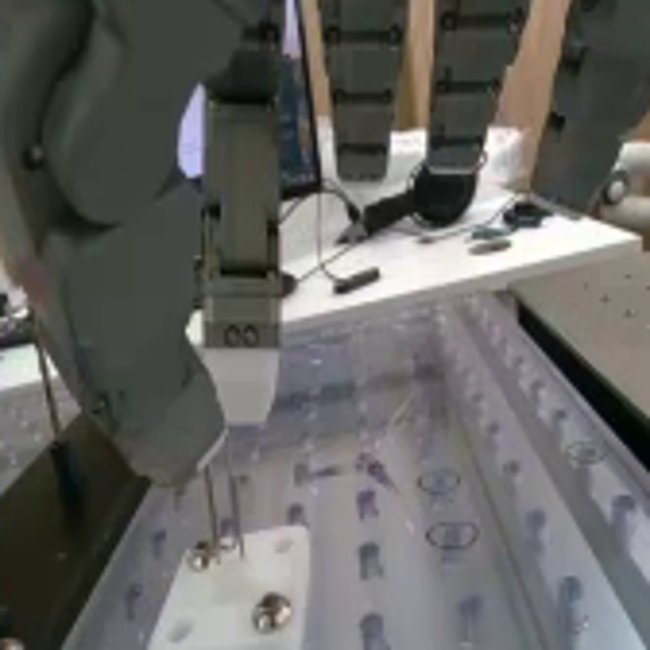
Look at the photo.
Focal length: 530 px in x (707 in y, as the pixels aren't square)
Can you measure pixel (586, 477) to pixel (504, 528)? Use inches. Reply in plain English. Straight line: 1.3 inches.
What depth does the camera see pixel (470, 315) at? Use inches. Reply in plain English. Around 12.2 inches.
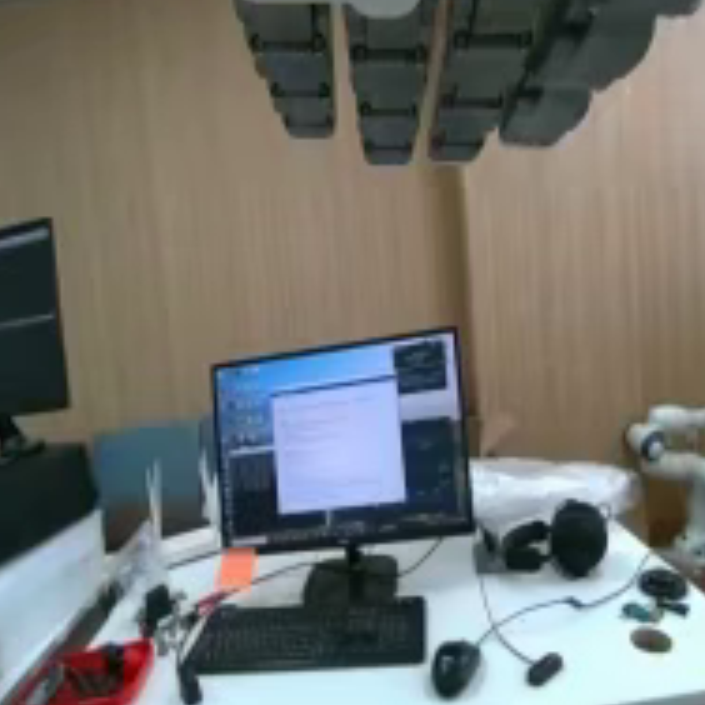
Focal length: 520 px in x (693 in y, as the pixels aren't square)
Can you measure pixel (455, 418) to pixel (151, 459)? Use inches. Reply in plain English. Straight line: 71.2 inches.
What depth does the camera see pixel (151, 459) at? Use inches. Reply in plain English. Around 94.6 inches.
